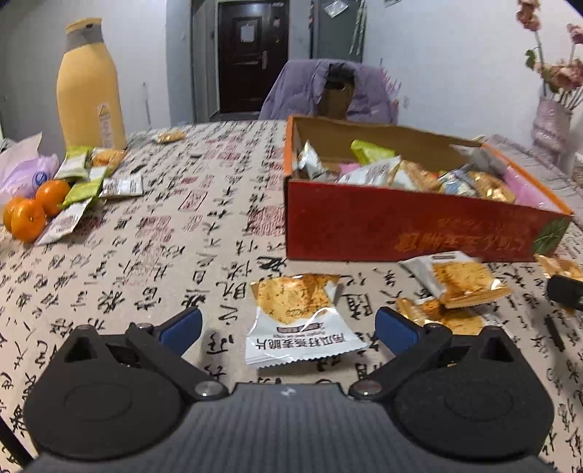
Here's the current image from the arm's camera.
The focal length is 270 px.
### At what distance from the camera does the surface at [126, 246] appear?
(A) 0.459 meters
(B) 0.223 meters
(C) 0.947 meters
(B)

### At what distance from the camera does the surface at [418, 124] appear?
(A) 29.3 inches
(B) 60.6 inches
(B)

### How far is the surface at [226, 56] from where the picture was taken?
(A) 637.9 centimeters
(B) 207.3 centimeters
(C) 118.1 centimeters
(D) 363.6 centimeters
(D)

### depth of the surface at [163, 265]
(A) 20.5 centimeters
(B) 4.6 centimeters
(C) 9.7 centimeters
(A)

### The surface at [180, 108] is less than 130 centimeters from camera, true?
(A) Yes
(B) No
(B)

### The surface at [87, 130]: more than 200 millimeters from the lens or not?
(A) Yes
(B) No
(A)

